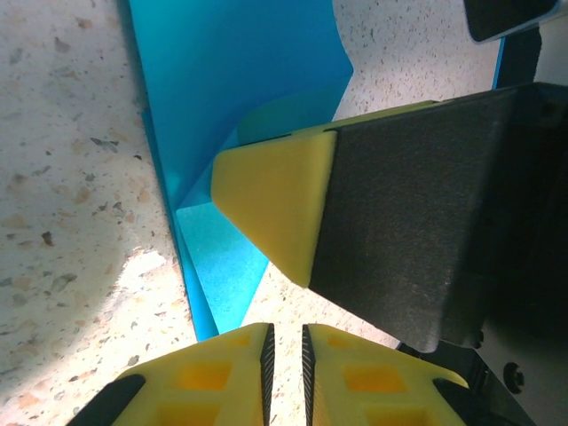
From the lens, pixel x=222, y=302 is about 13.0 cm away.
The estimated depth of pixel x=35, y=69 from the camera is 7.1 cm.
Along the camera's viewing axis, pixel x=237, y=355 is 7.2 cm out.
Relative to the camera, pixel x=90, y=57 sits at a depth of 7.9 cm.
Along the camera's viewing axis, pixel x=146, y=146 is 9.4 cm out.
